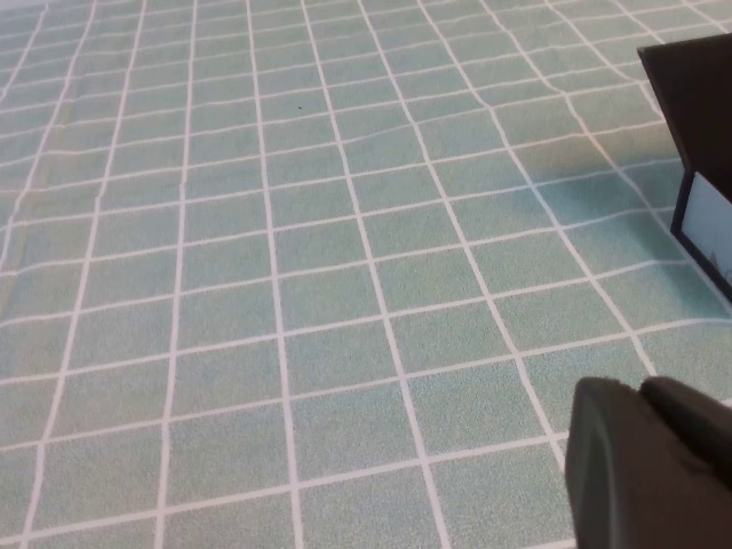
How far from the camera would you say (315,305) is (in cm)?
32.4

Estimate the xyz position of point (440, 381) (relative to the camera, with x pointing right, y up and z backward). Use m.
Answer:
(0.032, -0.040, -0.282)

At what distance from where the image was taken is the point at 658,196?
358 millimetres

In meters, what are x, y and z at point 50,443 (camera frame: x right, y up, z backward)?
(-0.125, -0.064, -0.280)

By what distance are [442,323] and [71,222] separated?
227 millimetres

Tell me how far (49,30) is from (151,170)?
0.998ft

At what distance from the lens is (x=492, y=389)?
0.907 ft

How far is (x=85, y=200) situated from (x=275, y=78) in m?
0.175

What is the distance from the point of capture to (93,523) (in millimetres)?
251

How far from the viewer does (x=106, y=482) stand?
0.263 metres

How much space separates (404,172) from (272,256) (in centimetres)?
9.9

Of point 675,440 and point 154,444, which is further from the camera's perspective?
point 154,444

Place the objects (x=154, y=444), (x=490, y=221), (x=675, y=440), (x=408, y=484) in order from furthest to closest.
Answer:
(x=490, y=221) > (x=154, y=444) > (x=408, y=484) > (x=675, y=440)

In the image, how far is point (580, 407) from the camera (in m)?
0.103

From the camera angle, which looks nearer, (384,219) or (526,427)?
(526,427)

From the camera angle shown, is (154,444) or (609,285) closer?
(154,444)

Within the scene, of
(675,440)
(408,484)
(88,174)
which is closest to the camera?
(675,440)

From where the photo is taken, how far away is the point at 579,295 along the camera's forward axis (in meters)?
0.310

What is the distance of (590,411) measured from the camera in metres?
0.099

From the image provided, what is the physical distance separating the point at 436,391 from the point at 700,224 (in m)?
0.146

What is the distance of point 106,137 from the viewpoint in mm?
469

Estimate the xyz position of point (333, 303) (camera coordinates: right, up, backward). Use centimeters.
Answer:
(-1.4, -0.9, -32.4)

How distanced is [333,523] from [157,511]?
0.213ft
